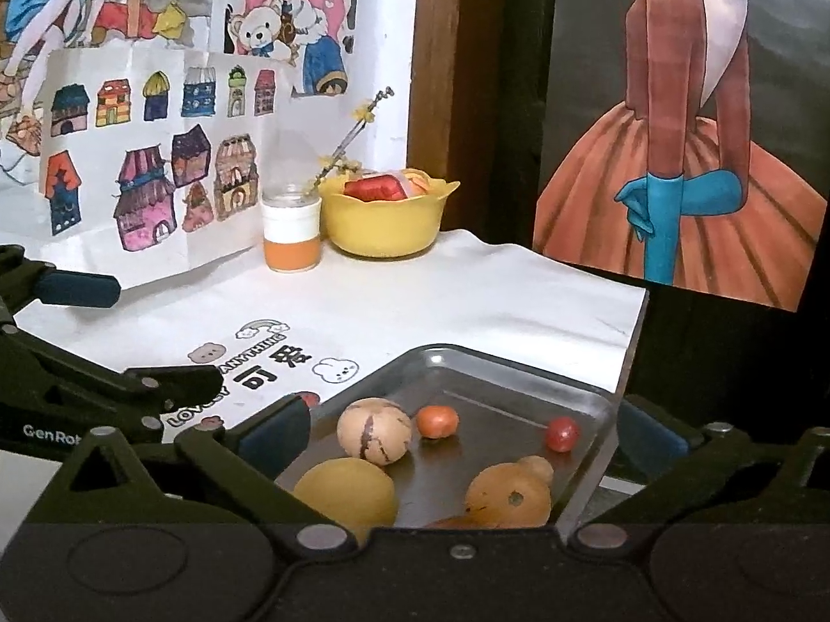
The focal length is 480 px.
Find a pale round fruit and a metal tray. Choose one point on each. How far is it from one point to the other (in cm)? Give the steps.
Pale round fruit: pixel (373, 430), depth: about 29.6 cm
Metal tray: pixel (525, 374), depth: about 40.7 cm
Gap in the image plane: about 11.3 cm
Depth gap = 40.7 - 29.6 = 11.1 cm
Distance = sqrt(gap in the image plane^2 + depth gap^2) = sqrt(11.3^2 + 11.1^2) = 15.8 cm
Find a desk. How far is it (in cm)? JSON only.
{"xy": [433, 291], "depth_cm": 60.8}
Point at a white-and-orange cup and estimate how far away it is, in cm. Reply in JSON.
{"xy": [291, 233], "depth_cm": 59.9}
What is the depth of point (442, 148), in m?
0.789
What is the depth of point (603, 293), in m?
0.638
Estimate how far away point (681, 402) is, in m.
1.001
